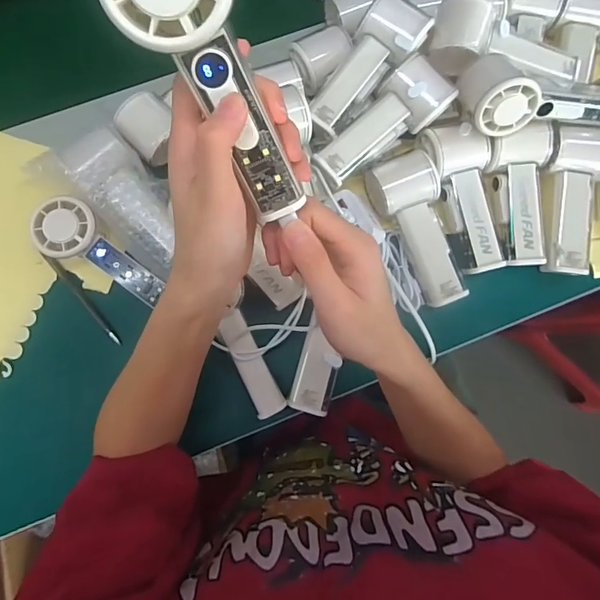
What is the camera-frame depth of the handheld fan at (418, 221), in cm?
45.0
